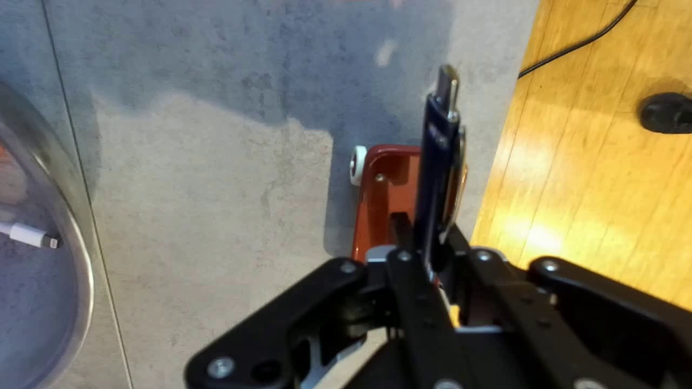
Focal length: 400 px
which farther the pen at (434, 162) vs the spot at pixel (219, 256): The spot at pixel (219, 256).
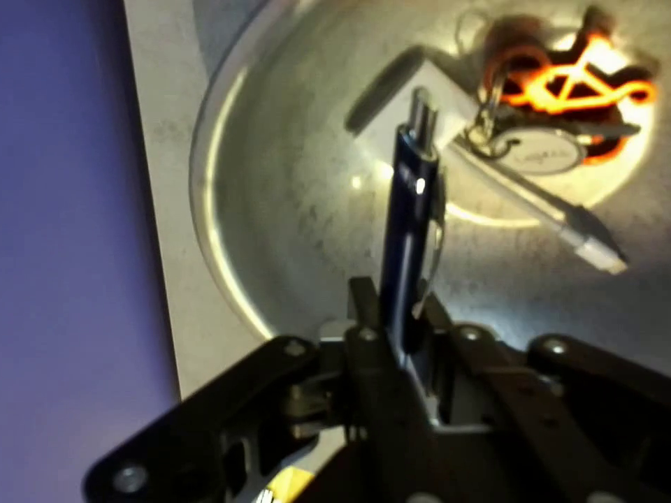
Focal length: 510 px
which farther the spot at pixel (571, 98) vs the spot at pixel (34, 276): The spot at pixel (34, 276).
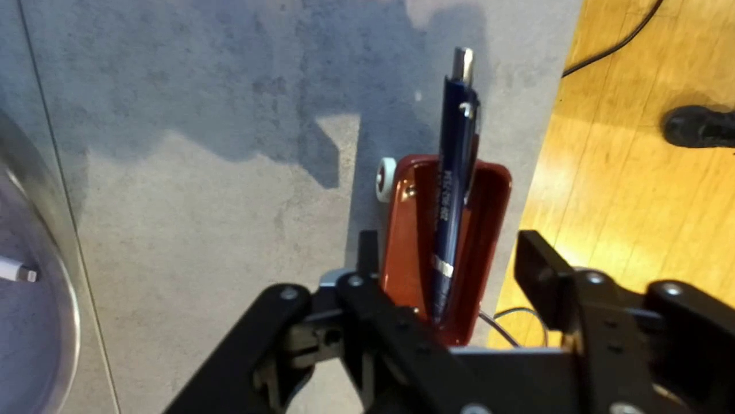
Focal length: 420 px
which farther the dark blue pen at (451, 190) vs the small red toy wagon at (409, 253): The small red toy wagon.
